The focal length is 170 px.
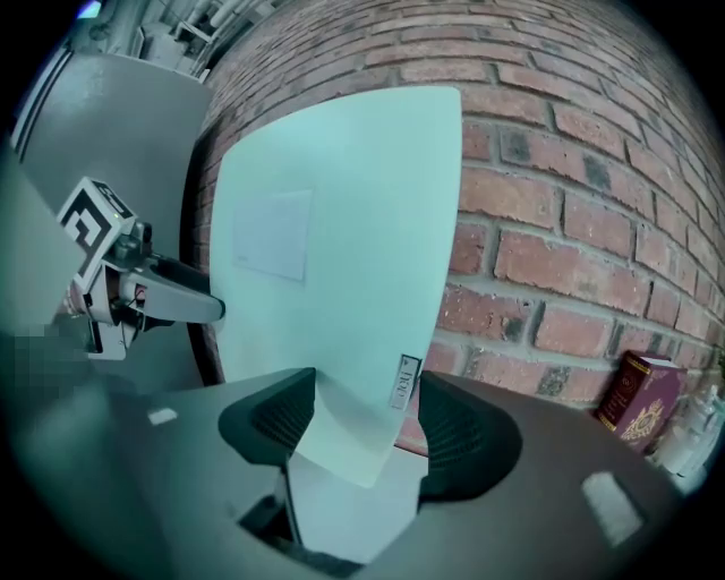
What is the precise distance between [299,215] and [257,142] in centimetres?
8.6

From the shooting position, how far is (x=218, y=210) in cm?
12.1

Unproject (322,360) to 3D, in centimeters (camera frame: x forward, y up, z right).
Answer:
(9.7, -4.4, -2.6)

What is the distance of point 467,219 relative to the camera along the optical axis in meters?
0.139

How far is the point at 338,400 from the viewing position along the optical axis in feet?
0.311

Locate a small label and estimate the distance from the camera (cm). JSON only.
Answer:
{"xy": [402, 382], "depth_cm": 8.1}

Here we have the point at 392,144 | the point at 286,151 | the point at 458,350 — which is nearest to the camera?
the point at 392,144

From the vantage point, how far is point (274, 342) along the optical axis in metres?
0.109

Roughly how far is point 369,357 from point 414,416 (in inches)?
7.02

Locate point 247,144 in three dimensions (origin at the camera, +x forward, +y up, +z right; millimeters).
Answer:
(100, 119, -97)

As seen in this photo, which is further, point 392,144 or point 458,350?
point 458,350

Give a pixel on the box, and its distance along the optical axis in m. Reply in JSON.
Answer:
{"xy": [341, 227], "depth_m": 0.082}

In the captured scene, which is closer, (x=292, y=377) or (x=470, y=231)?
(x=292, y=377)

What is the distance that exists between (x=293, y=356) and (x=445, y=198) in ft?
0.402

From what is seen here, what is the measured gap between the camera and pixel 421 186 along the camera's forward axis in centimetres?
6.5

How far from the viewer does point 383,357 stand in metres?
0.083

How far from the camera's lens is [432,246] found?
6.8 cm

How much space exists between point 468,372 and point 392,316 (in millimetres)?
146

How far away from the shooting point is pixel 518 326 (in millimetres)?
131
